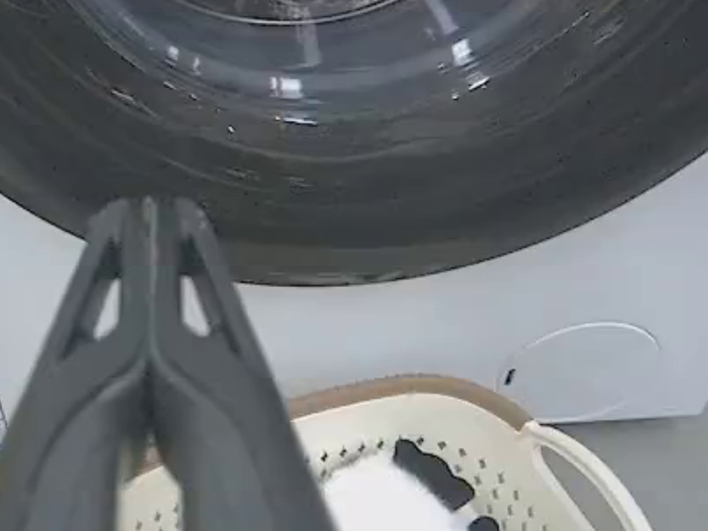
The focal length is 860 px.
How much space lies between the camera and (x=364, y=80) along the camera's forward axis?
1.586ft

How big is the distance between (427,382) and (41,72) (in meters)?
0.31

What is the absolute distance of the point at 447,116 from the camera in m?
0.47

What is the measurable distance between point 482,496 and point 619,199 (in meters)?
0.20

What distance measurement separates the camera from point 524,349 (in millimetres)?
637

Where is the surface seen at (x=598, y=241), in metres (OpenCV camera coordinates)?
(0.147, -0.016, 0.574)

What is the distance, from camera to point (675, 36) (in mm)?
439

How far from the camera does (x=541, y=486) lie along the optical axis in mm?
542

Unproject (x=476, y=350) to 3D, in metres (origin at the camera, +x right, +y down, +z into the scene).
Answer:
(0.080, 0.058, 0.629)

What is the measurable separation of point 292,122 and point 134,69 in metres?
0.09

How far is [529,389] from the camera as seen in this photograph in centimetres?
67.0

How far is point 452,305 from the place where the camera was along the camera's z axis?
1.947 ft

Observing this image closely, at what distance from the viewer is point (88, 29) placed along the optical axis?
1.361ft

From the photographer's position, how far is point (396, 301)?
58.2 cm

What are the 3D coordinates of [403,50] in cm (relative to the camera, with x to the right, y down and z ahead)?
(2.6, -11.9, 48.4)
